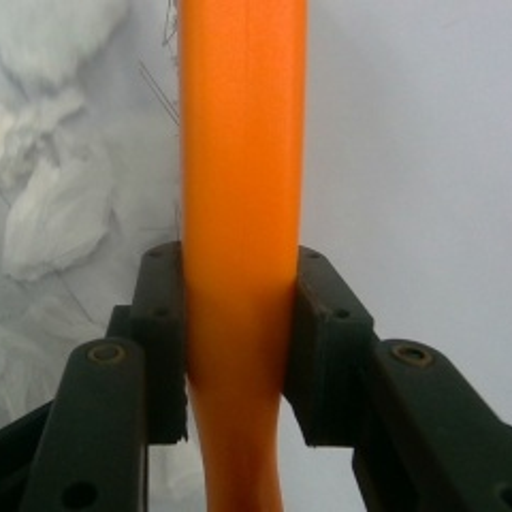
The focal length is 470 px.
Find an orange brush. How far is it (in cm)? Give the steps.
Location: (242, 214)
Opposite edges: (182, 256), (297, 256)
Apparent span = 297 - 182 = 115 px
Actual span ~ 2.2 cm
Depth = focal length * actual span / apparent span = 470 * 2.2 / 115 = 9.0 cm
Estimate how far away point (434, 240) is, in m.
0.20
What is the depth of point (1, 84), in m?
0.18
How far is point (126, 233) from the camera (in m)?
0.18
